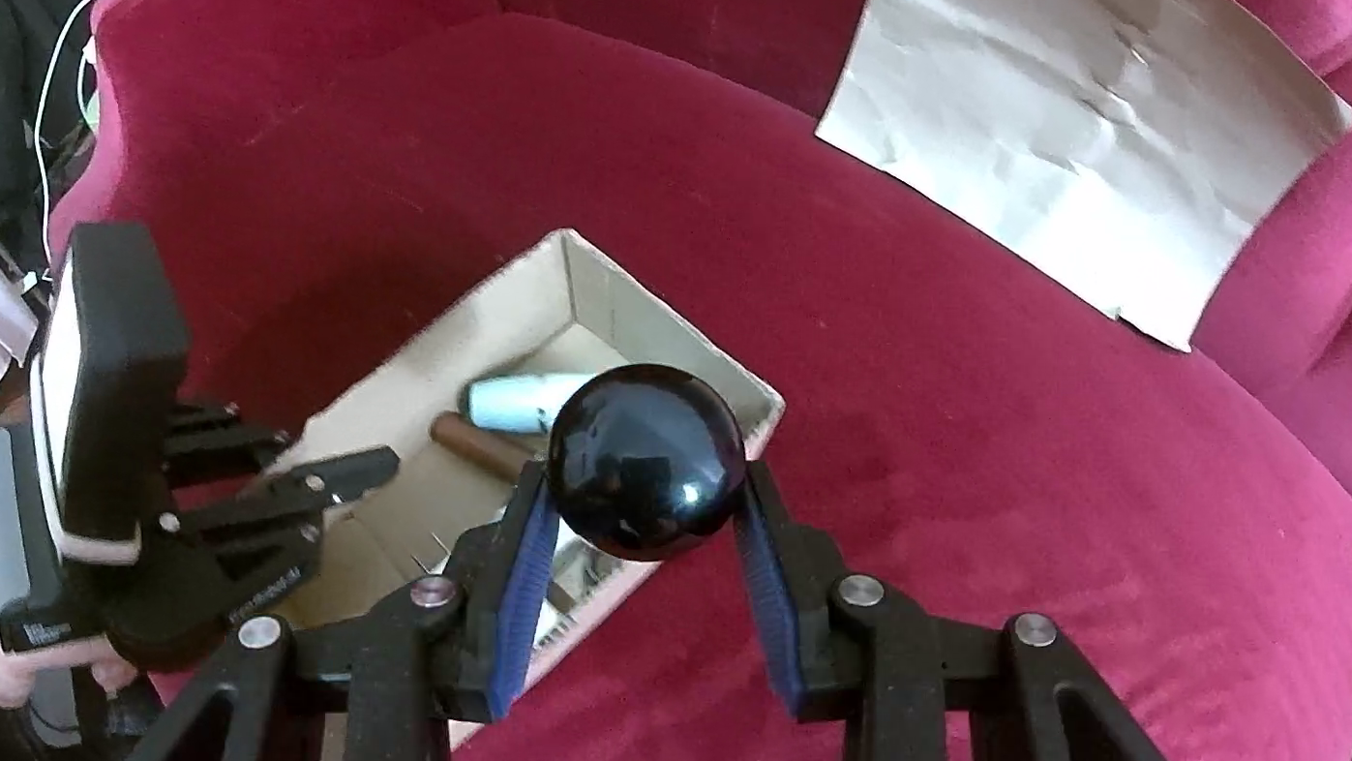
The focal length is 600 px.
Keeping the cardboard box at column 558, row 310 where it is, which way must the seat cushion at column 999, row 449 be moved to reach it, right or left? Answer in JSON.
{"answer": "left"}
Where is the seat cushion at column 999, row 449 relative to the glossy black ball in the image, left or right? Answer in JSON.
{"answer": "right"}
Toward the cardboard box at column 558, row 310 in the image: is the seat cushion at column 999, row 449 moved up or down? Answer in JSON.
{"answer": "up"}
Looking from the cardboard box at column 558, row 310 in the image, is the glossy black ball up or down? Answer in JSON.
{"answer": "down"}
